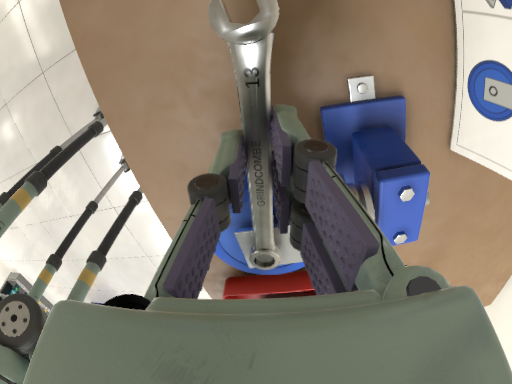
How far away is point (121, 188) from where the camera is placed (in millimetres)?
1371

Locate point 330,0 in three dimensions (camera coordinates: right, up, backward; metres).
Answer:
(0.059, 0.151, -0.165)

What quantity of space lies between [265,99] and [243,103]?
10 mm

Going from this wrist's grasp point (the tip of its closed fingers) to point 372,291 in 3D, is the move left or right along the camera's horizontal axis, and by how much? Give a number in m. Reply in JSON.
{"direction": "right", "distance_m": 0.021}

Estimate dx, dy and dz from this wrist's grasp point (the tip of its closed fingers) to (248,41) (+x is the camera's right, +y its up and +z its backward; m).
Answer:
(-0.005, 0.047, 0.031)

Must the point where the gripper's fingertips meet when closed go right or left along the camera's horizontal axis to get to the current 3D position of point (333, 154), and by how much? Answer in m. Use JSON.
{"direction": "right", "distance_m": 0.024}

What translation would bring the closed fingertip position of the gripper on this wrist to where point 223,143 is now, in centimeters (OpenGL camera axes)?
(-1.7, 0.7, 0.4)

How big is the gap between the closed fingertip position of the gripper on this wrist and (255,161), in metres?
0.005

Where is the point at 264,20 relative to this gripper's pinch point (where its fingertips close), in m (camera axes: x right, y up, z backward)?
(0.002, 0.054, 0.037)

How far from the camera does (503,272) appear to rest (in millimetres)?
367

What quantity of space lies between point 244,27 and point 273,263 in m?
0.15

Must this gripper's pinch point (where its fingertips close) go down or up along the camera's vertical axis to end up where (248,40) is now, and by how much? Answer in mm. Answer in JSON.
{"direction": "up", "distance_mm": 47}

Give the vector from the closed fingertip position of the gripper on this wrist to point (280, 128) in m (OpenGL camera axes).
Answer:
(0.009, 0.009, 0.025)

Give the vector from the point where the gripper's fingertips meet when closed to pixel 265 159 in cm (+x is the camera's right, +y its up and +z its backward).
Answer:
(0.3, 0.0, -0.4)

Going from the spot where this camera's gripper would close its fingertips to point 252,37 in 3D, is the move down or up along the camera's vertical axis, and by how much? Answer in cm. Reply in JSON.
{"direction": "up", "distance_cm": 4.8}

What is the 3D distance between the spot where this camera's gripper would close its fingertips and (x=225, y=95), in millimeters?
117

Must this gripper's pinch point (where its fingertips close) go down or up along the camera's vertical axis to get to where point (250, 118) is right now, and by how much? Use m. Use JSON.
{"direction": "up", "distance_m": 0.018}

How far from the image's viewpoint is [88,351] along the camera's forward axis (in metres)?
0.03

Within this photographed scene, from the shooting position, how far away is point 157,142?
0.25 metres
